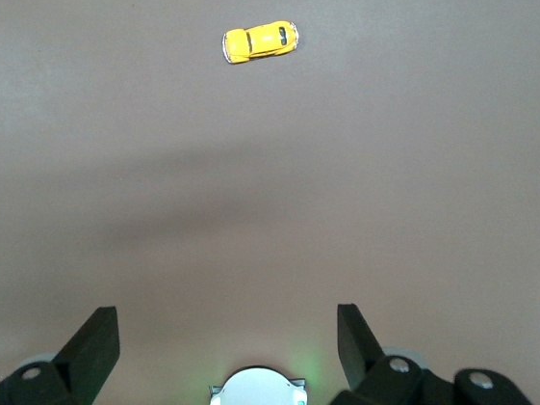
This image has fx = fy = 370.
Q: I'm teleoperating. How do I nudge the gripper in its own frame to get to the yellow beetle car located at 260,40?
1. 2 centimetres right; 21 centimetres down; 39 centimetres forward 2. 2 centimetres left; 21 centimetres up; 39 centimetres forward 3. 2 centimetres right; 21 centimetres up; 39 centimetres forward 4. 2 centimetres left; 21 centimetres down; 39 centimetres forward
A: 3.
